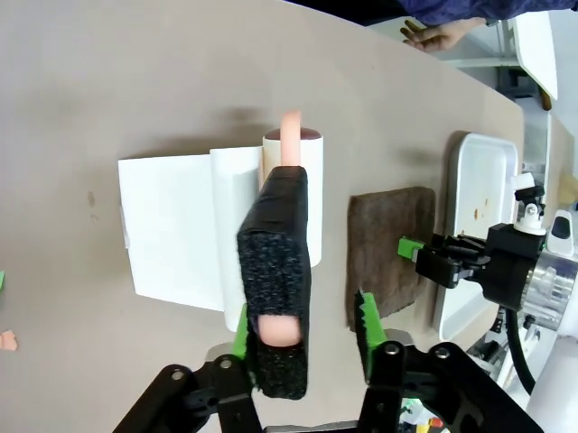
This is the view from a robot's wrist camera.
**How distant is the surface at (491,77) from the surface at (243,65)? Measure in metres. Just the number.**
3.279

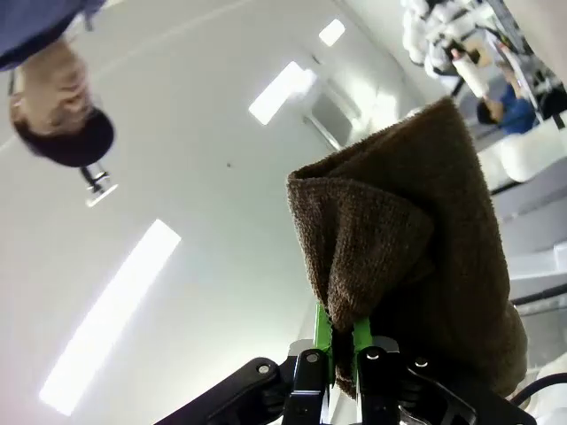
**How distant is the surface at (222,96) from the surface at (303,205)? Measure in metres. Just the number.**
2.333

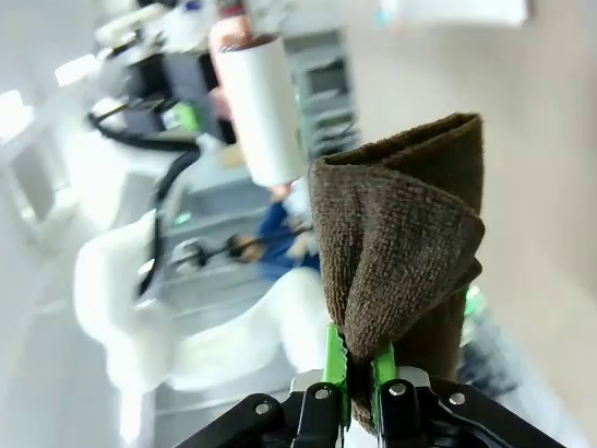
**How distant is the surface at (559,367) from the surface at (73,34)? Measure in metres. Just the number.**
4.757

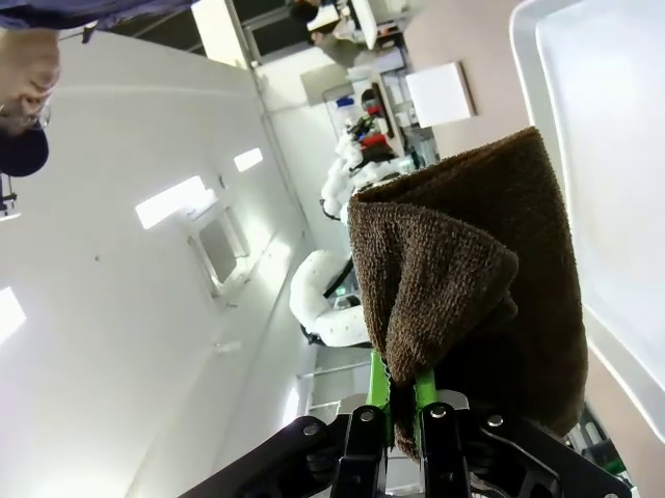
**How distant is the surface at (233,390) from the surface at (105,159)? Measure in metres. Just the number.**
1.927

